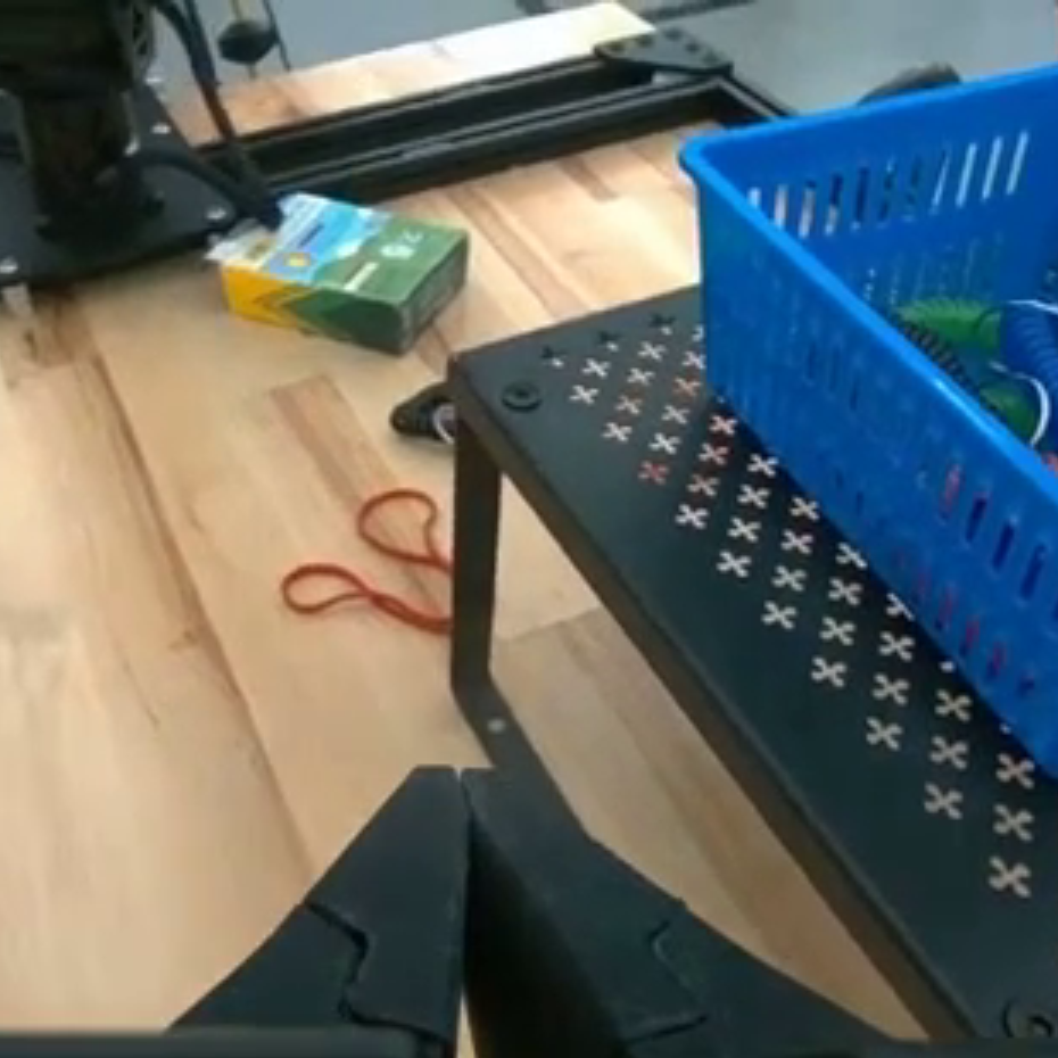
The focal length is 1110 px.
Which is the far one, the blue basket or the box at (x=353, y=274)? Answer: box
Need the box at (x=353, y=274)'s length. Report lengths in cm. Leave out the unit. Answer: 11.6
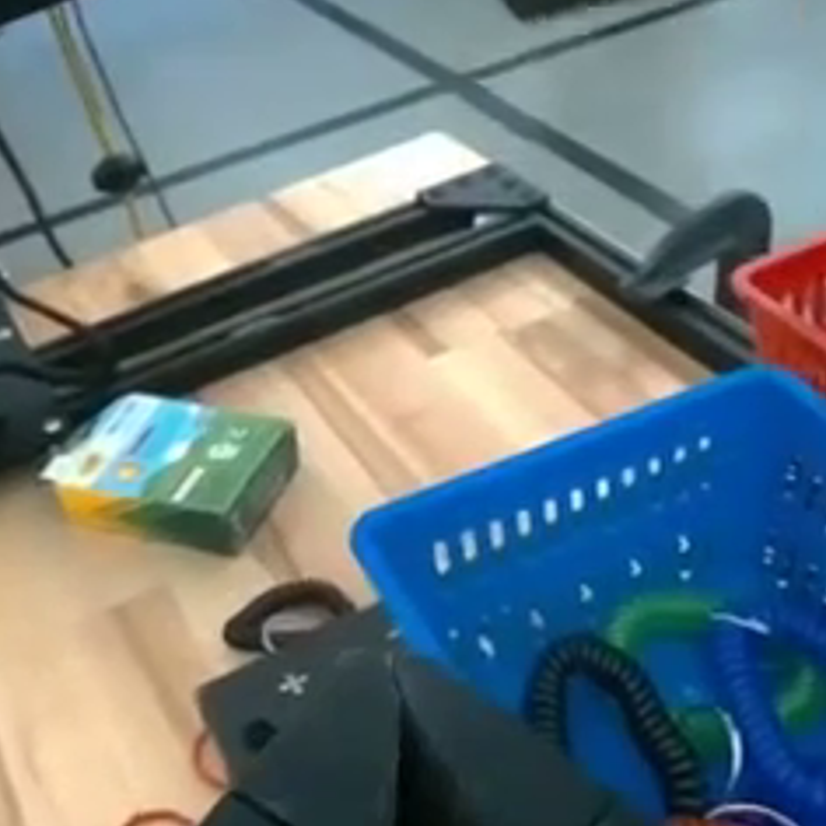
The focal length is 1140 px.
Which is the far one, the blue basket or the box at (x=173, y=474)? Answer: box
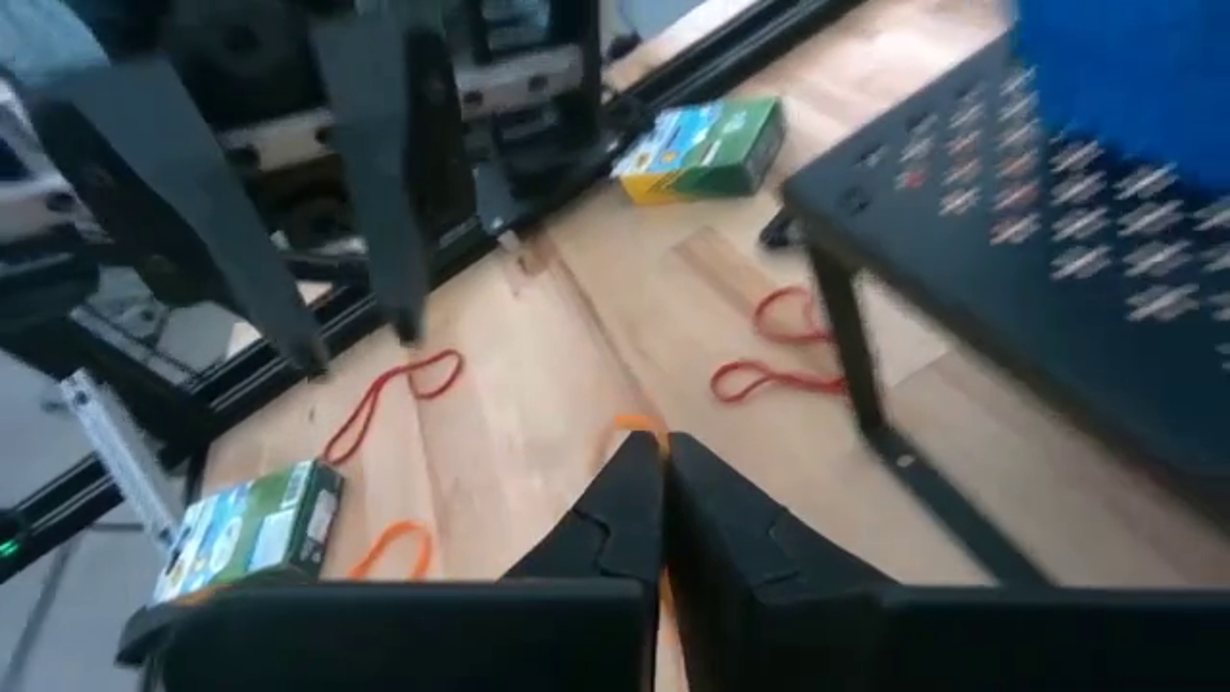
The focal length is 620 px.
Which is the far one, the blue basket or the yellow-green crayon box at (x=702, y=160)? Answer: yellow-green crayon box
